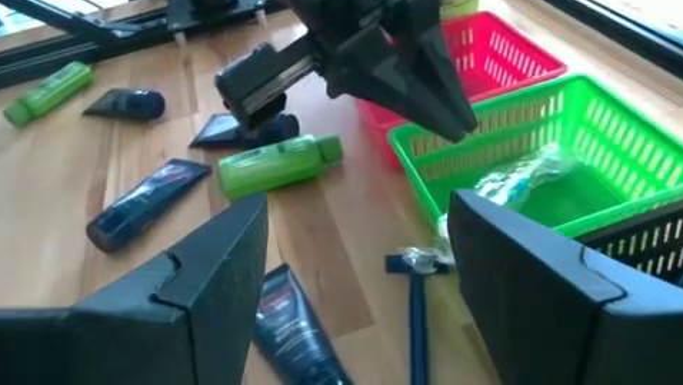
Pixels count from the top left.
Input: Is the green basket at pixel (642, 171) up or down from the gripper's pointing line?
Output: Down
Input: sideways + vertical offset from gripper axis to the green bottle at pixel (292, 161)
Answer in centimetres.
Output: Left: 3.4 cm, down: 9.2 cm
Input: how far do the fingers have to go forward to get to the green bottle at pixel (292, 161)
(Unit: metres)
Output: 0.228 m
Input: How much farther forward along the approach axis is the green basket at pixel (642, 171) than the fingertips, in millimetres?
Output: 165 mm
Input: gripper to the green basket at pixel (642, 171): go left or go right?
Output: Right
